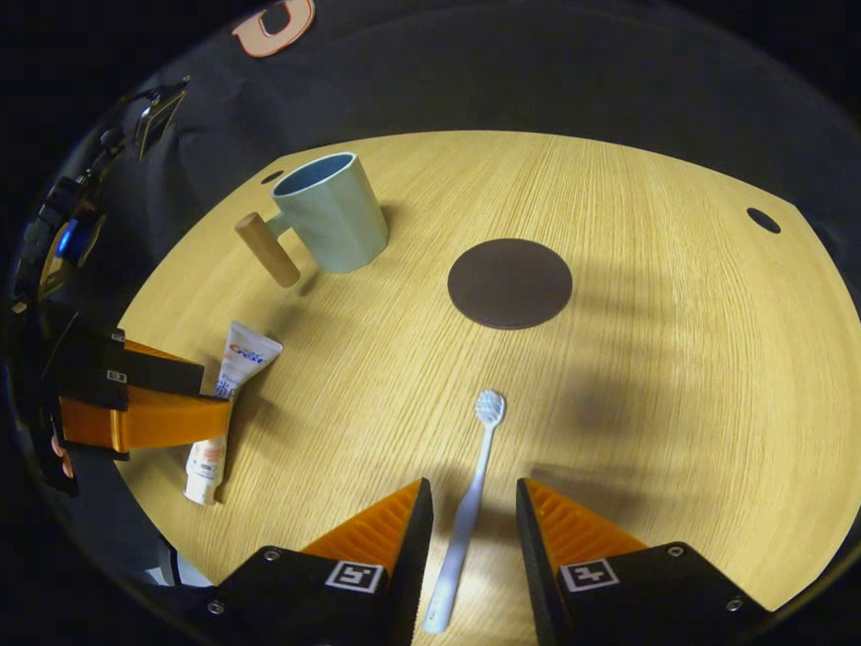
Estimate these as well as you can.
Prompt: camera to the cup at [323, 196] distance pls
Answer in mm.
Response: 174 millimetres.

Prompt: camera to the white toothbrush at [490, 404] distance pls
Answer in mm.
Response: 168 millimetres.

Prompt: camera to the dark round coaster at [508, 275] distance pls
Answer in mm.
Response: 219 millimetres.

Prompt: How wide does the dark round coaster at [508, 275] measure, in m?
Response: 0.087 metres.

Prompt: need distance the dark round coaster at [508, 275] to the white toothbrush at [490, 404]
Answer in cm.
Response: 10.7 centimetres.

